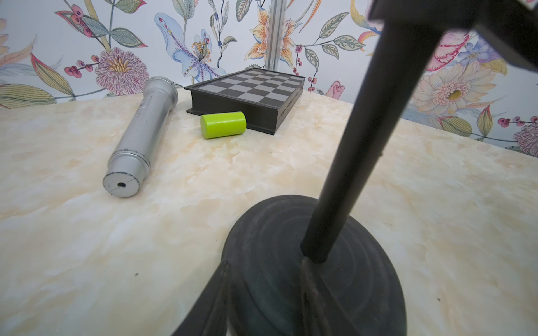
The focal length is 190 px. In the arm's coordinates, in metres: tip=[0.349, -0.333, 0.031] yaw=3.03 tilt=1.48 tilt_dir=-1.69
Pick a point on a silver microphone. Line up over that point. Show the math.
Silver microphone: pixel (131, 158)
Going straight down, the gripper lands at: (265, 277)
Gap right in the image ≈ -0.115 m
Gap up in the image ≈ 0.084 m
Image right, in the arm's axes = (cos(yaw), sin(yaw)) = (cos(3.03), sin(3.03)) = (-0.994, 0.111)
Image up, in the arm's axes = (-sin(yaw), cos(yaw)) = (-0.111, -0.994)
Move = gap right * image right + gap up * image up = -0.115 * (-0.994, 0.111) + 0.084 * (-0.111, -0.994) = (0.105, -0.096) m
New position = tip + move = (0.349, -0.333) + (0.105, -0.096) = (0.454, -0.429) m
Length of the move = sqrt(0.105^2 + (-0.096)^2) = 0.142 m
Lined up before the move (within 0.02 m)? 0.142 >= 0.02, so no
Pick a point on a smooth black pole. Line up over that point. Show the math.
Smooth black pole: pixel (408, 42)
Going straight down, the gripper lands at: (265, 277)
Gap right in the image ≈ 0.026 m
Gap up in the image ≈ 0.003 m
Image right, in the arm's axes = (cos(yaw), sin(yaw)) = (cos(3.03), sin(3.03)) = (-0.994, 0.111)
Image up, in the arm's axes = (-sin(yaw), cos(yaw)) = (-0.111, -0.994)
Move = gap right * image right + gap up * image up = 0.026 * (-0.994, 0.111) + 0.003 * (-0.111, -0.994) = (-0.026, 0.000) m
New position = tip + move = (0.349, -0.333) + (-0.026, 0.000) = (0.323, -0.333) m
Length of the move = sqrt((-0.026)^2 + 0.000^2) = 0.026 m
Lined up before the move (within 0.02 m)? 0.026 >= 0.02, so no
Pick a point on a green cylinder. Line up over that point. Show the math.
Green cylinder: pixel (217, 124)
Going straight down, the gripper lands at: (265, 277)
Gap right in the image ≈ -0.063 m
Gap up in the image ≈ 0.177 m
Image right, in the arm's axes = (cos(yaw), sin(yaw)) = (cos(3.03), sin(3.03)) = (-0.994, 0.111)
Image up, in the arm's axes = (-sin(yaw), cos(yaw)) = (-0.111, -0.994)
Move = gap right * image right + gap up * image up = -0.063 * (-0.994, 0.111) + 0.177 * (-0.111, -0.994) = (0.043, -0.183) m
New position = tip + move = (0.349, -0.333) + (0.043, -0.183) = (0.392, -0.516) m
Length of the move = sqrt(0.043^2 + (-0.183)^2) = 0.188 m
Lined up before the move (within 0.02 m)? 0.188 >= 0.02, so no
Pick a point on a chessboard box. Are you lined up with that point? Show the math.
Chessboard box: pixel (264, 116)
Going straight down, the gripper lands at: (265, 277)
Gap right in the image ≈ -0.003 m
Gap up in the image ≈ 0.223 m
Image right, in the arm's axes = (cos(yaw), sin(yaw)) = (cos(3.03), sin(3.03)) = (-0.994, 0.111)
Image up, in the arm's axes = (-sin(yaw), cos(yaw)) = (-0.111, -0.994)
Move = gap right * image right + gap up * image up = -0.003 * (-0.994, 0.111) + 0.223 * (-0.111, -0.994) = (-0.022, -0.222) m
New position = tip + move = (0.349, -0.333) + (-0.022, -0.222) = (0.327, -0.555) m
Length of the move = sqrt((-0.022)^2 + (-0.222)^2) = 0.223 m
Lined up (within 0.02 m)? 0.223 >= 0.02, so no
